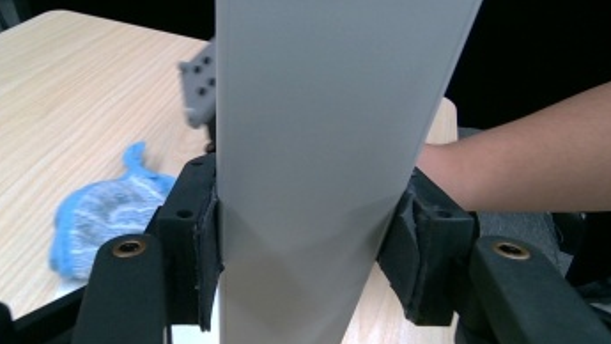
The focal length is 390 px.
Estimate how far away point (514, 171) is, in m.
0.240
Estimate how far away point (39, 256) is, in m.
0.273
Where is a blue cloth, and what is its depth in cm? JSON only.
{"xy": [107, 210], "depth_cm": 27.3}
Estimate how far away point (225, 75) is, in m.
0.067
